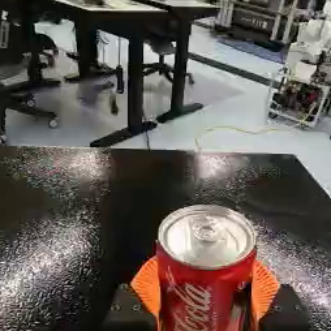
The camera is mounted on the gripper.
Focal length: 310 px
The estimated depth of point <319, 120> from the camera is 296 cm.
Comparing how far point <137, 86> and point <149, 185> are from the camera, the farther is point <137, 86>.
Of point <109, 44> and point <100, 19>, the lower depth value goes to point <100, 19>.
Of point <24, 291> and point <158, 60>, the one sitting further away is point <158, 60>.
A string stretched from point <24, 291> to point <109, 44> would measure 397 cm.
